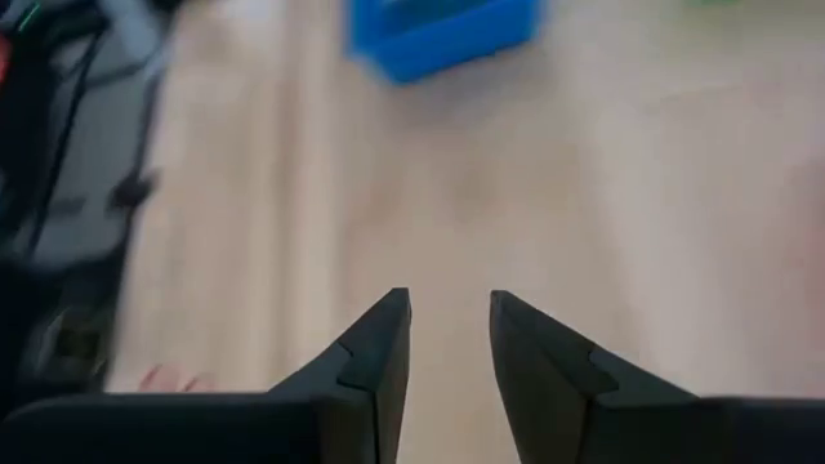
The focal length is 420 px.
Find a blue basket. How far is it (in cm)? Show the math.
Location: (419, 36)
Opposite edges: (351, 41), (524, 41)
Size in the image = 524 - 351 = 173 px
Real size ~ 13.7 cm
Depth = focal length * real size / size in the image = 420 * 13.7 / 173 = 33.3 cm
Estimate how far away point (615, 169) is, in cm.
28.1
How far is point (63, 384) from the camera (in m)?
0.328
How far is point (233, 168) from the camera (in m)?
0.395
